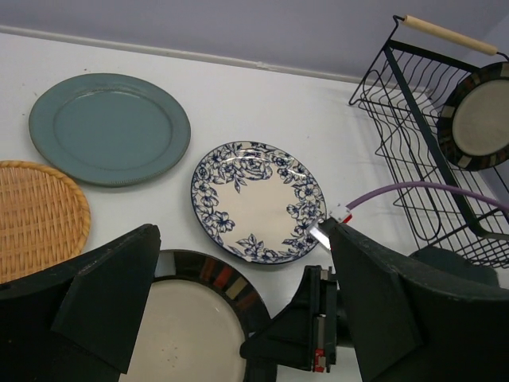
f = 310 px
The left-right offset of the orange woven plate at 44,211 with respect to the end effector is 25.0 cm left.
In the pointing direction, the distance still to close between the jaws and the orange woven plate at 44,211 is 13.9 cm.
